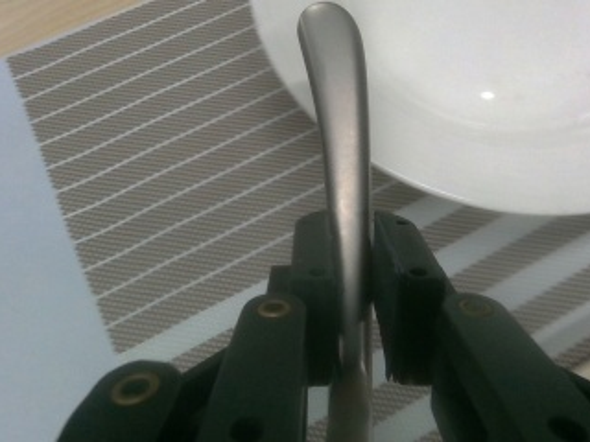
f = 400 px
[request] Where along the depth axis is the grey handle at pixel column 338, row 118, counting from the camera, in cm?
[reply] I'd estimate 9.9 centimetres.
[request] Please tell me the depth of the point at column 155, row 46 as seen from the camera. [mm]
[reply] It's 194 millimetres away.
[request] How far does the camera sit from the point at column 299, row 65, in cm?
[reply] Looks like 14.9 centimetres.
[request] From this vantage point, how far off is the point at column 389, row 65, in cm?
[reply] Close to 17.4 centimetres.
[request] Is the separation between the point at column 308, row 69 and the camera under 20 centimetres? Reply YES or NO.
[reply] YES
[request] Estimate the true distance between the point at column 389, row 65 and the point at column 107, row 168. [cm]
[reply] Roughly 13.2 centimetres in a straight line.
